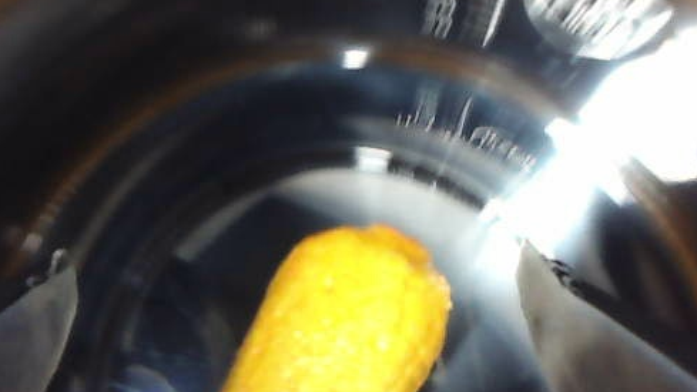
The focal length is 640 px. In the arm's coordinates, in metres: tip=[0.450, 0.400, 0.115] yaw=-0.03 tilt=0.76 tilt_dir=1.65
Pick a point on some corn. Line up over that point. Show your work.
Corn: pixel (342, 344)
Spot straight below the gripper: (305, 277)
Error right in the picture ~ 0.008 m
Error up in the picture ~ -0.014 m
Picture right, in the arm's axes = (cos(yaw), sin(yaw)) = (cos(-0.03), sin(-0.03)) = (1.000, -0.030)
Picture up, in the arm's axes = (-sin(yaw), cos(yaw)) = (0.030, 1.000)
Move = error right * picture right + error up * picture up = 0.008 * (1.000, -0.030) + (-0.014) * (0.030, 1.000) = (0.008, -0.014) m
Goal = tip + move = (0.450, 0.400) + (0.008, -0.014) = (0.458, 0.386) m
Distance to move = sqrt(0.008**2 + (-0.014)**2) = 0.016 m
Lined up to begin with (within 0.02 m)? 0.016 < 0.02, so yes
